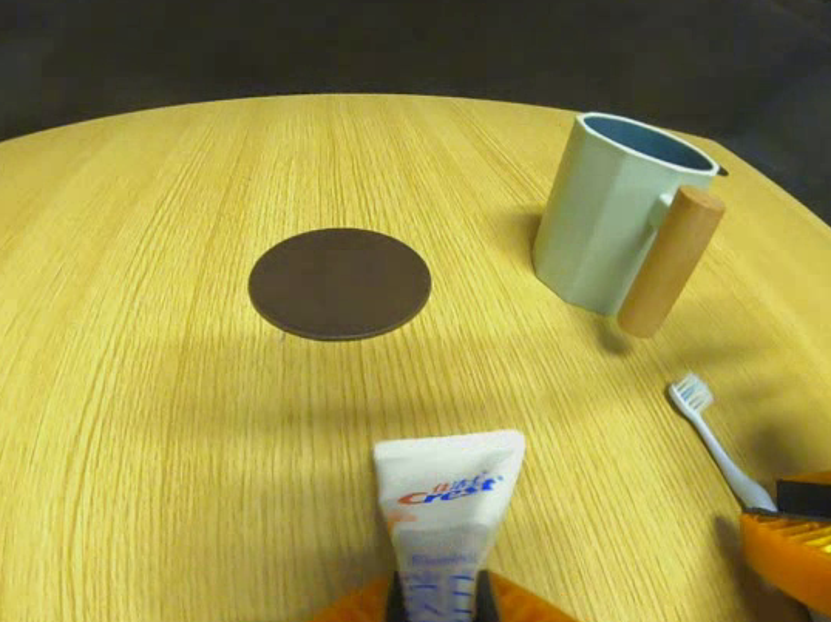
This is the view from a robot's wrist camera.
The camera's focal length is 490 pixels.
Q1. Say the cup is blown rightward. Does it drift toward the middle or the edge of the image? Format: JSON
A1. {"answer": "the edge"}

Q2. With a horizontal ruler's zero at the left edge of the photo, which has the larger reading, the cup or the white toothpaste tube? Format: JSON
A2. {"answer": "the cup"}

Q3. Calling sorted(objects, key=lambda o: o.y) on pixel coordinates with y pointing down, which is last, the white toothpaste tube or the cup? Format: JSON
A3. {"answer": "the white toothpaste tube"}

